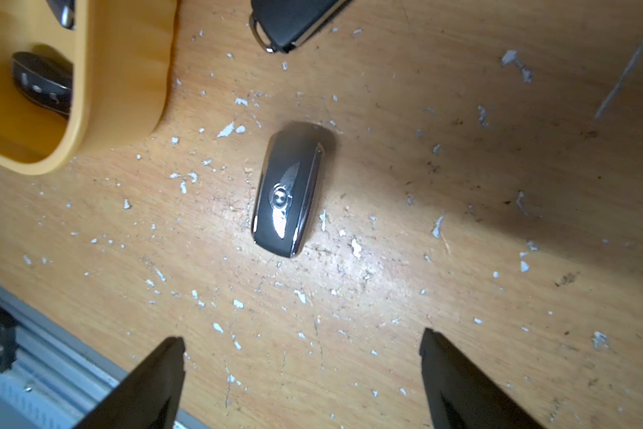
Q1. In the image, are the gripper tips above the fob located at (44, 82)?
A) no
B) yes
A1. A)

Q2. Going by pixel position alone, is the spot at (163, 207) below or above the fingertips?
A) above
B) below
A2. A)

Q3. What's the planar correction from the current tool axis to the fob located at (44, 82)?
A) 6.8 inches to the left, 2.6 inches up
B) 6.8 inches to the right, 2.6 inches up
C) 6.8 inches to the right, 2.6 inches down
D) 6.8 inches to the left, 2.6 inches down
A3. A)

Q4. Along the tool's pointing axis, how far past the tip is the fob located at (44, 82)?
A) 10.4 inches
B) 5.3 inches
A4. B)

